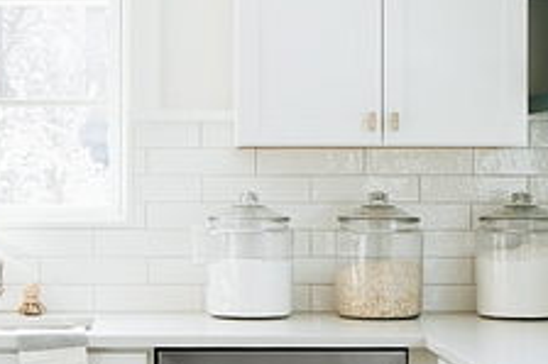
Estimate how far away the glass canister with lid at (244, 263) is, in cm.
397.3
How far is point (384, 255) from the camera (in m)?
4.004
